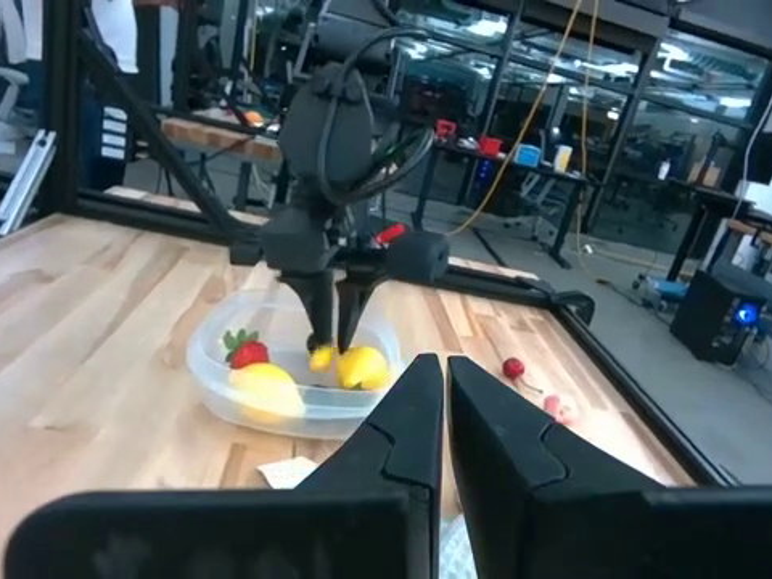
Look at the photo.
Q1. What would you say the width of the yellow lemon @ <264, 383> is?
A1. That'd be about 0.041 m.

Q2. What's the spatial distance between the strawberry @ <245, 351> and the yellow lemon @ <264, 383>?
A2. 0.052 m

Q3. For this image, determine the depth of the yellow lemon @ <264, 383>.
A3. The depth is 0.385 m.

